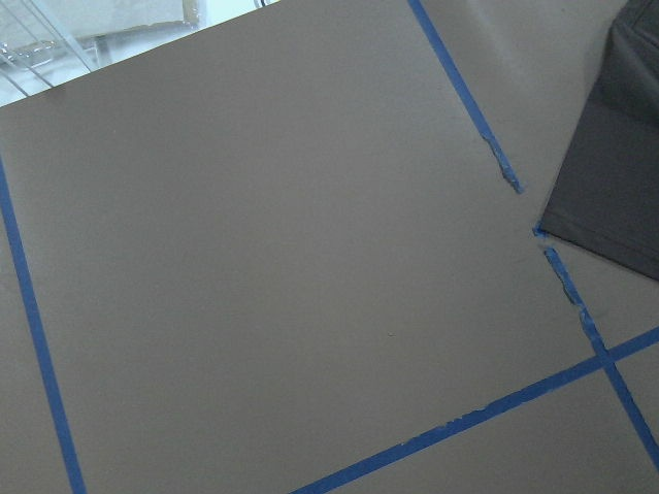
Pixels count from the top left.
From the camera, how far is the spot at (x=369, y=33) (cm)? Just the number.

44.2

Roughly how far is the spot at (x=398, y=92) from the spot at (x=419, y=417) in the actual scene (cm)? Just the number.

27.4

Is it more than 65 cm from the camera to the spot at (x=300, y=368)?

no

